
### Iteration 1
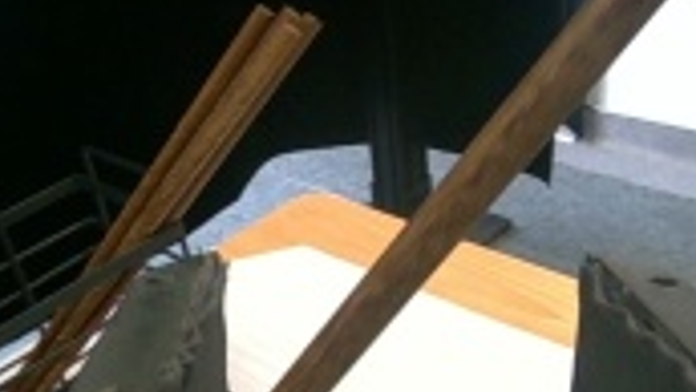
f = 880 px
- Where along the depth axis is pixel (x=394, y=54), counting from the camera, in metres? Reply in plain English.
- Pixel (x=394, y=54) sits about 1.56 m away.
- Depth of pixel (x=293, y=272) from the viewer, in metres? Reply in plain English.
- 0.55 m from the camera.
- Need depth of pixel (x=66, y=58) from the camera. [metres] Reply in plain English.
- 1.25 m or so.
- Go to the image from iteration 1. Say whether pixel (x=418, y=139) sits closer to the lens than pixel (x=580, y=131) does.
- yes
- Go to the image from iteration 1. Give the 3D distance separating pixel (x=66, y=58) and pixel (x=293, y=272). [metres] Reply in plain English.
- ~0.82 m

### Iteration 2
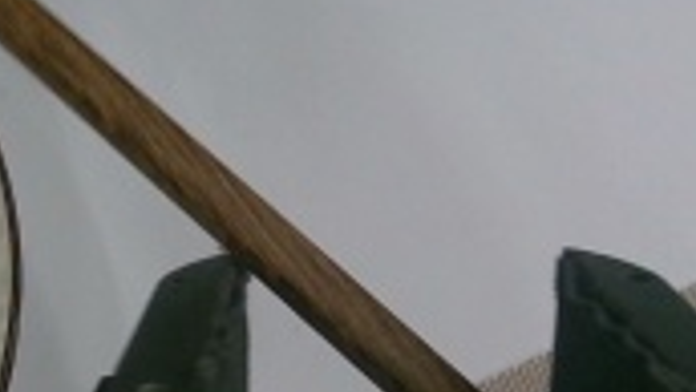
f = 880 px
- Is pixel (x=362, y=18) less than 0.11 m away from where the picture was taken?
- no
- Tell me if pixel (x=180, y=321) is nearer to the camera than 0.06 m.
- no
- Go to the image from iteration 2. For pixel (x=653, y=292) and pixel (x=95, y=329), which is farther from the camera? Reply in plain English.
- That would be pixel (x=95, y=329).

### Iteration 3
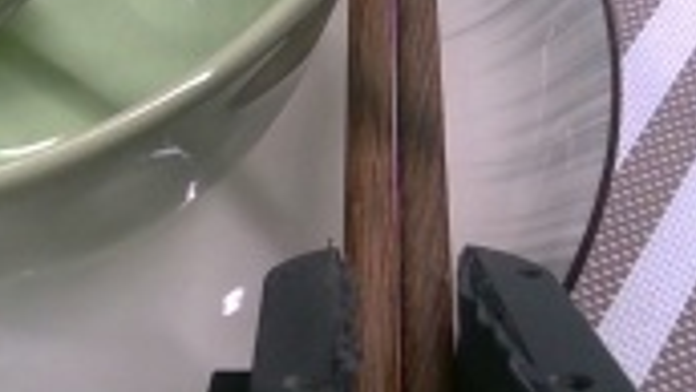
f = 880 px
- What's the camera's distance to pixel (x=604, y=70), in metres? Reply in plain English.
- 0.14 m from the camera.
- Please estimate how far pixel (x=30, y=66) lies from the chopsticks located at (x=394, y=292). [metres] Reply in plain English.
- Straight line: 0.08 m.
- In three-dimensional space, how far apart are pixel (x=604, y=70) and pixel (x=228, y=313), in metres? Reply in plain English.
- 0.07 m or so.
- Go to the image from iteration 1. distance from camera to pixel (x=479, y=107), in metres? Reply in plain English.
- It's roughly 1.54 m from the lens.
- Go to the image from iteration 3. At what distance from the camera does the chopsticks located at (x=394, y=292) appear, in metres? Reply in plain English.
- Approximately 0.09 m.

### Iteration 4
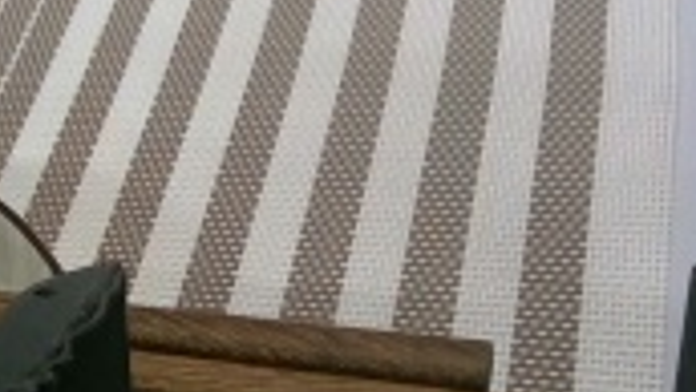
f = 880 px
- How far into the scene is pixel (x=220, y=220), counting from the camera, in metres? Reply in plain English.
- It's about 0.19 m away.
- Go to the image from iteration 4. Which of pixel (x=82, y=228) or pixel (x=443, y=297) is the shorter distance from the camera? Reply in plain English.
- Pixel (x=443, y=297) is in front.
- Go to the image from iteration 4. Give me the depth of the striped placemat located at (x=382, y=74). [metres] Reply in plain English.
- Close to 0.20 m.
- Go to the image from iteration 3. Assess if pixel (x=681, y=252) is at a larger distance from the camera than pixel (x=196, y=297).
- yes
